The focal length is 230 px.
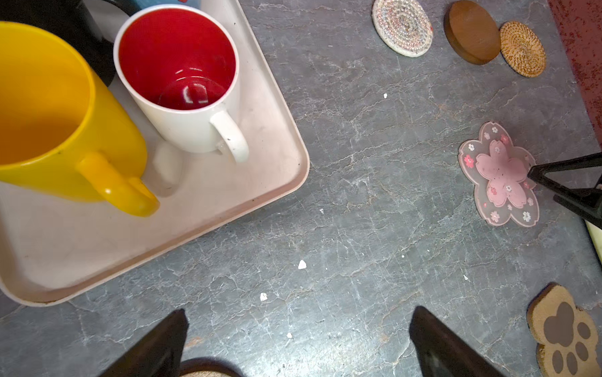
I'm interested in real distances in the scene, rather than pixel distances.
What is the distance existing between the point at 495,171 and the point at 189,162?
1.363 ft

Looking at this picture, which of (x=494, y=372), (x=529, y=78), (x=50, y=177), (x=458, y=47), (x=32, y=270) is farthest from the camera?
(x=529, y=78)

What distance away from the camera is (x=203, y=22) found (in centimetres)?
18.1

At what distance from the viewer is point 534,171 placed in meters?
0.288

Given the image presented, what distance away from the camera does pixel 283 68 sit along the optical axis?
11.23 inches

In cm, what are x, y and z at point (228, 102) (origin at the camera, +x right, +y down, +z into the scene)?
(-5.6, -6.2, 17.6)

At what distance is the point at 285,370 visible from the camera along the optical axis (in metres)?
0.216

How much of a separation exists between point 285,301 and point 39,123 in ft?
0.821

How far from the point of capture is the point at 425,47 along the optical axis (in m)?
0.351

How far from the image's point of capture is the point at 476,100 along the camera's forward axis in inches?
14.45

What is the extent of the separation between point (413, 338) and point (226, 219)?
7.19 inches

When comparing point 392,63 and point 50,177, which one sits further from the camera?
point 392,63

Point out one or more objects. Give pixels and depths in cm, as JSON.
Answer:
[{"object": "yellow mug", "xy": [40, 105], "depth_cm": 17.1}, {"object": "tray", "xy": [223, 206], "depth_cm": 22.9}]

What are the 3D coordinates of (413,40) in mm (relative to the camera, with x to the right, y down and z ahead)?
(169, -209, 347)

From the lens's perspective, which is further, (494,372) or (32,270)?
(32,270)

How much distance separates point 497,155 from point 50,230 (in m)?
0.539

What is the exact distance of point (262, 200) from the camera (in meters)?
0.240

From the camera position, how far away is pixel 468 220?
313mm
